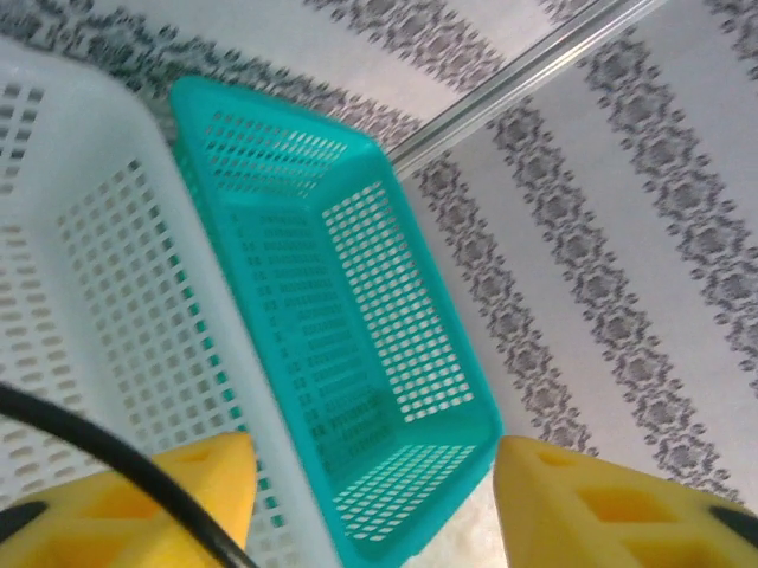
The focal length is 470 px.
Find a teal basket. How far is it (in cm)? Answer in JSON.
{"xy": [380, 387], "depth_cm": 49.5}
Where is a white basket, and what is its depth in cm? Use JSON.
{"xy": [116, 301], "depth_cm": 28.1}
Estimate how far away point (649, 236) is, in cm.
57.2
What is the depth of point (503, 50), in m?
0.565
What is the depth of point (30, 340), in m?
0.267
